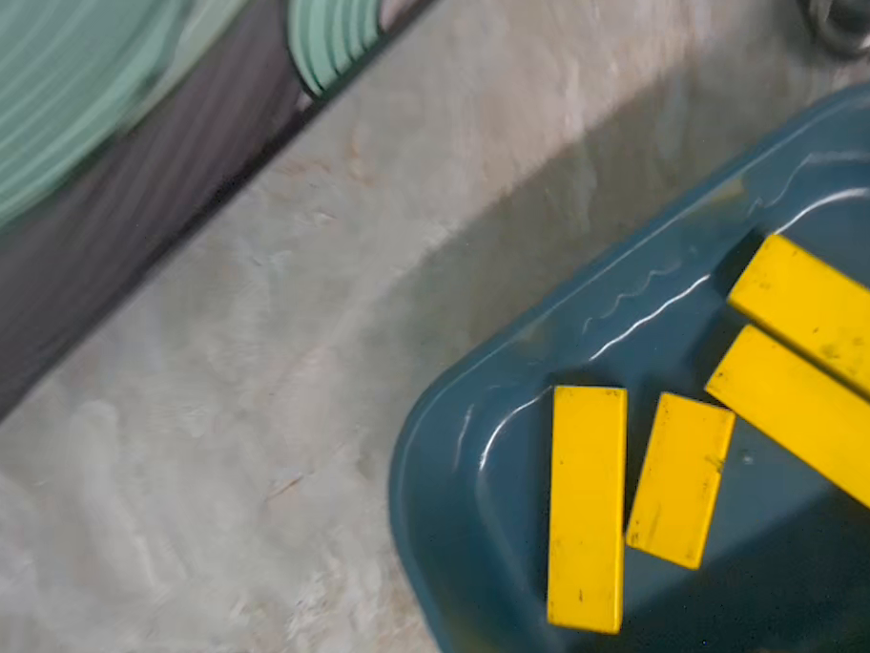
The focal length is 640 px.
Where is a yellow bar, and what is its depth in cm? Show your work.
Pixel: (687, 449)
Opposite edges: (641, 471), (718, 490)
Size in pixels = √((718 − 641)² + (490 − 471)²) = 79 px
True size ≈ 2.9 cm
Depth = focal length × true size ÷ size in pixels = 640 × 2.9 ÷ 79 = 23.5 cm
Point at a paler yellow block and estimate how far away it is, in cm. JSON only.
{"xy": [795, 293], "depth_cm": 24.2}
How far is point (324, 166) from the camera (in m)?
0.332
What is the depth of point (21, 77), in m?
0.266
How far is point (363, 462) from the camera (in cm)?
30.7
